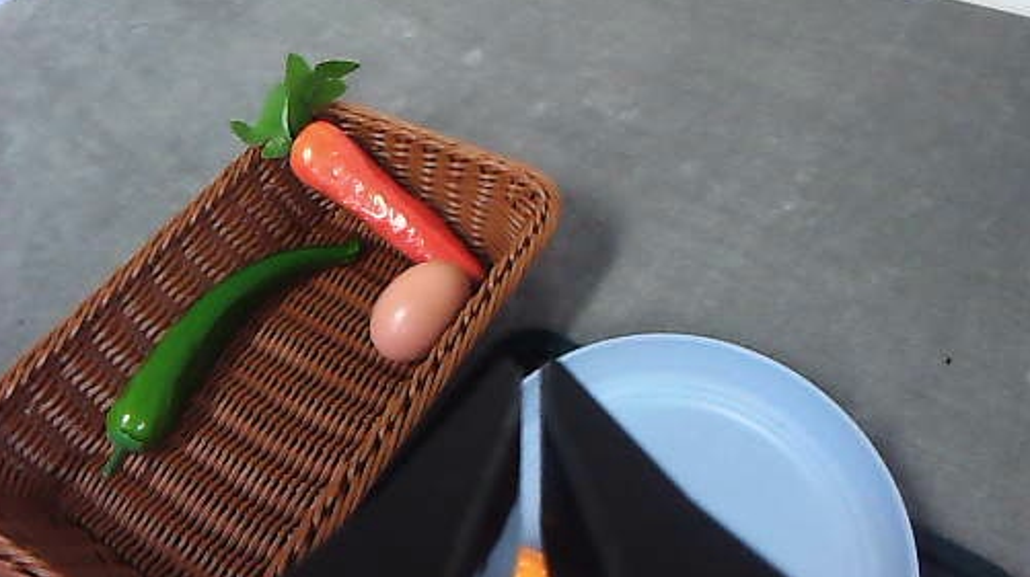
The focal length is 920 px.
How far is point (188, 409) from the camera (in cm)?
48.9
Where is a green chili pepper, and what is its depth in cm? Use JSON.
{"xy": [204, 345], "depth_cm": 49.0}
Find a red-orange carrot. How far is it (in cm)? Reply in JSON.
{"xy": [381, 200], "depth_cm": 52.3}
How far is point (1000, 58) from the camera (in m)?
0.619
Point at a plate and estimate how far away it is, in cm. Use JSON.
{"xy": [737, 475], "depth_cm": 42.8}
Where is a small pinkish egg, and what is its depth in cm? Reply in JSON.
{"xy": [420, 309], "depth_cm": 46.5}
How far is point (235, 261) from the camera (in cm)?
54.0
